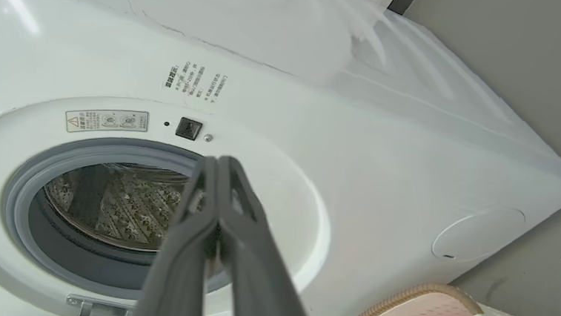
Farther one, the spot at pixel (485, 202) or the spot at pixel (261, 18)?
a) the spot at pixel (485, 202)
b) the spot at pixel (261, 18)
a) the spot at pixel (485, 202)
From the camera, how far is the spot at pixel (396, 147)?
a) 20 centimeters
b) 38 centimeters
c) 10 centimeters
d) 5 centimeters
b) 38 centimeters
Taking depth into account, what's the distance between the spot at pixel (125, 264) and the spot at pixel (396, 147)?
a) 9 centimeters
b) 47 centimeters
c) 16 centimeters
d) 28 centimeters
b) 47 centimeters
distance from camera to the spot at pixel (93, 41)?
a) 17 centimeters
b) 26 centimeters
b) 26 centimeters
